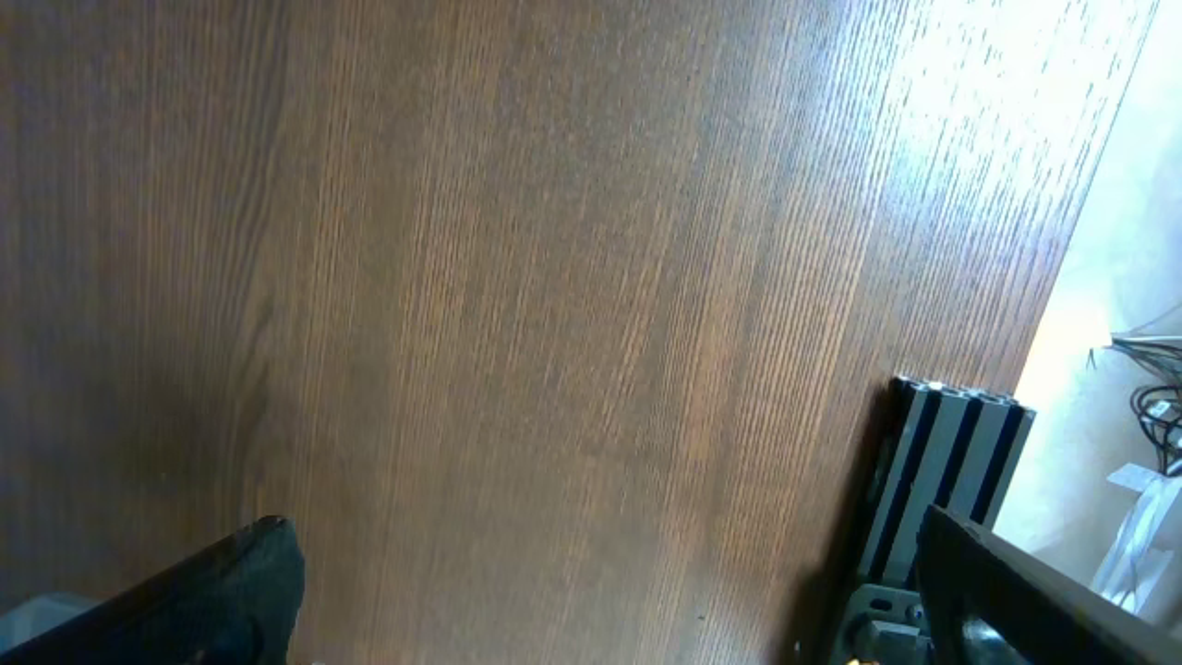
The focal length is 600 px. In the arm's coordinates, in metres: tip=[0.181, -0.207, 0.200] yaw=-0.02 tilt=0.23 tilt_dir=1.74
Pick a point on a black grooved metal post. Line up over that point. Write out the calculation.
Black grooved metal post: pixel (952, 470)
Where the gripper would land: (606, 313)
Offset right in the image ≈ 0.173 m
Offset up in the image ≈ -0.075 m
Image right, in the arm's axes = (cos(yaw), sin(yaw)) = (cos(-0.02), sin(-0.02)) = (1.000, -0.020)
Image up, in the arm's axes = (-sin(yaw), cos(yaw)) = (0.020, 1.000)
Move = offset right · image right + offset up · image up = 0.173 · (1.000, -0.020) + (-0.075) · (0.020, 1.000) = (0.171, -0.078) m
Goal = tip + move = (0.181, -0.207) + (0.171, -0.078) = (0.352, -0.285) m
Length of the move = √(0.171² + (-0.078)²) = 0.188 m
Already lined up (within 0.02 m)? 0.188 ≥ 0.02, so no
